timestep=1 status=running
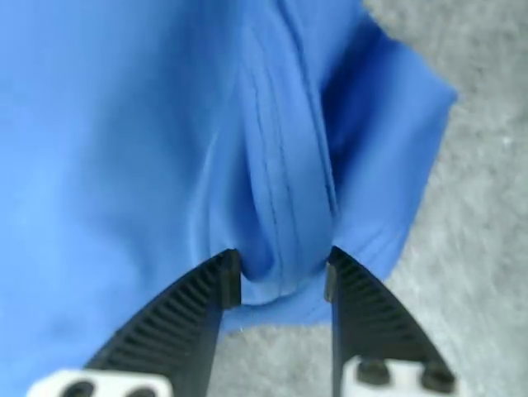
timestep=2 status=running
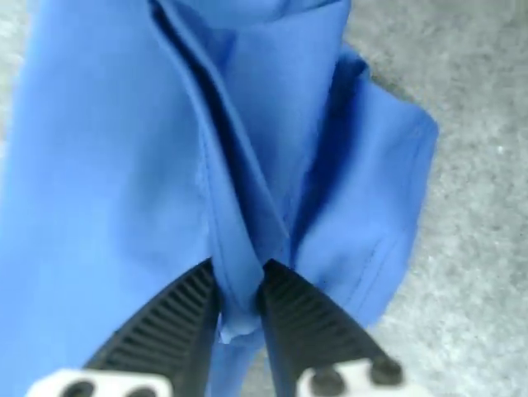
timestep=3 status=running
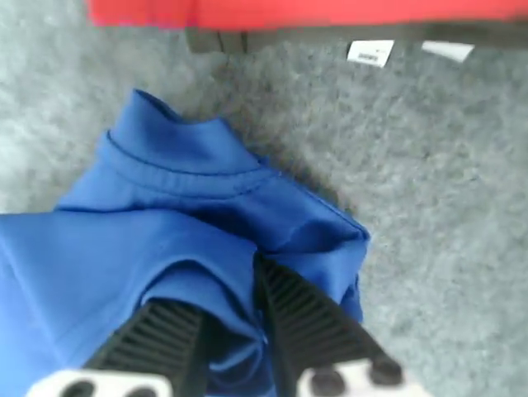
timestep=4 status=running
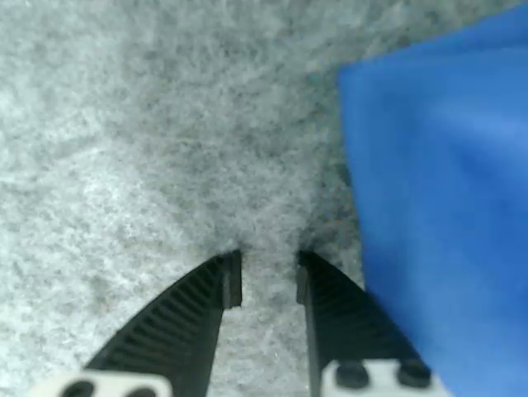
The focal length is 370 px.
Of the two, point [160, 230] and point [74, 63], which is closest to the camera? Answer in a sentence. Point [74, 63] is closer.
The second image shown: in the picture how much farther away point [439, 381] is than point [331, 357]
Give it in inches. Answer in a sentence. My estimate is 3.8 inches.
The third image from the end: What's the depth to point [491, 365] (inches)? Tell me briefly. Depth: 7.0 inches.
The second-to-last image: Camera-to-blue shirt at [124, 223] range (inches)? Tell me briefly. 4.2 inches from the camera.
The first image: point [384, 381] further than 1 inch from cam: Yes
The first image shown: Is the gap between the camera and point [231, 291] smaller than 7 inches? Yes
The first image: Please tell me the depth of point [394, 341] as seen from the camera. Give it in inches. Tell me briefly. Roughly 3.4 inches from the viewpoint.
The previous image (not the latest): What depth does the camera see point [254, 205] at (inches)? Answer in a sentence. It's 4.4 inches away.
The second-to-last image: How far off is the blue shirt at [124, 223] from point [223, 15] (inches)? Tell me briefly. Roughly 2.4 inches in a straight line.
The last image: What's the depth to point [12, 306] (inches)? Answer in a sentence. It's roughly 5.8 inches from the lens.
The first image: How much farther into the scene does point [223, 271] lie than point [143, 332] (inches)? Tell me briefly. Around 1.1 inches deeper.
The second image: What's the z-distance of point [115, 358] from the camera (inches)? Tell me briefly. About 3.3 inches.
